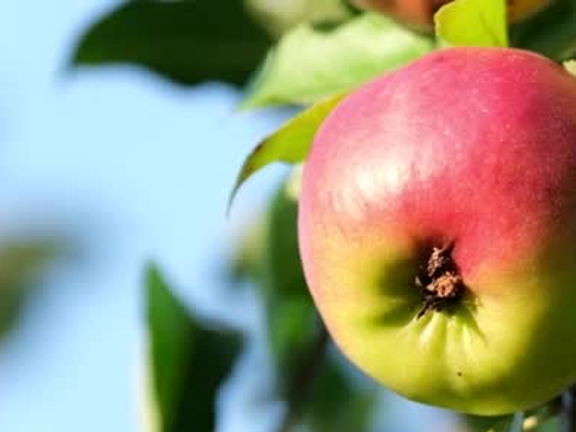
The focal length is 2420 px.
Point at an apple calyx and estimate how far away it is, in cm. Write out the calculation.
Position in the image: (439, 280)
Edges: (435, 310), (448, 244)
Size in pixels = √((448 - 435)² + (310 - 244)²) = 67 px
Actual size ≈ 1.4 cm
Distance from the camera = focal length × actual size / size in pixels = 2420 × 1.4 / 67 = 50.6 cm
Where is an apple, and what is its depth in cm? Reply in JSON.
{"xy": [479, 230], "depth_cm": 47.7}
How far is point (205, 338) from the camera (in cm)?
65.9
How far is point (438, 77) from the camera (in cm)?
49.6
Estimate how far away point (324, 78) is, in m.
0.627
